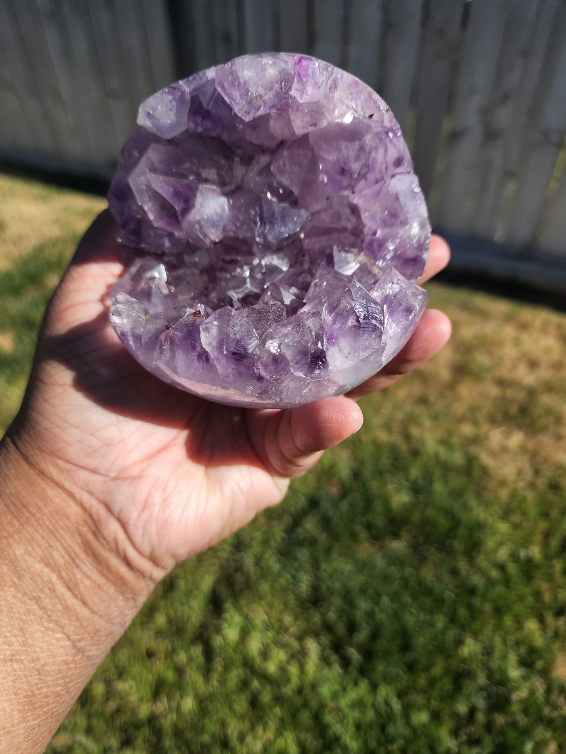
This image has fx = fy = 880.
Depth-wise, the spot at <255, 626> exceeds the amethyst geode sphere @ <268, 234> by 8.3 cm.
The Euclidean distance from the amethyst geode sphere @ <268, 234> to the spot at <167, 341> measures 5.2 cm.
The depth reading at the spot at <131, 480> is 28.2 cm.
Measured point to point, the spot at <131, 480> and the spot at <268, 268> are 8.1 cm apart.
